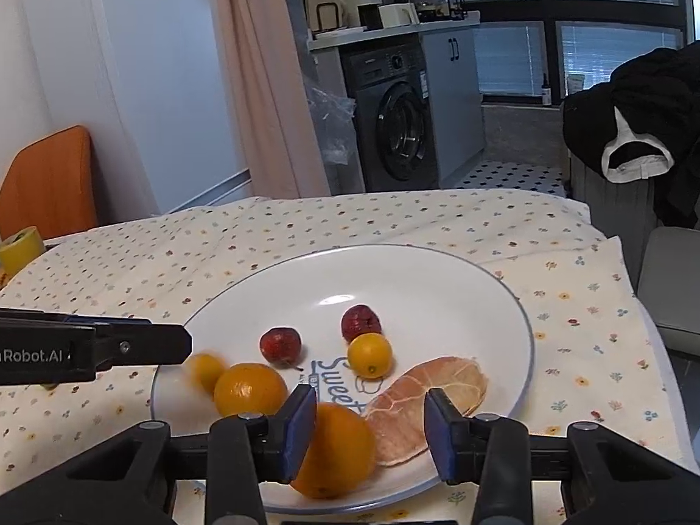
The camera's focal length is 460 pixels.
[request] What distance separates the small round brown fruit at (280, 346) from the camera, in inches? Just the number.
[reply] 10.4
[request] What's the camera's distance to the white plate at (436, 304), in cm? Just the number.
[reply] 28.1
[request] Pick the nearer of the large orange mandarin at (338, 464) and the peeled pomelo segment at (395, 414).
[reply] large orange mandarin
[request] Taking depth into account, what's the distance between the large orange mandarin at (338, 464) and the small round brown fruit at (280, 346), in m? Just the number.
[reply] 0.127
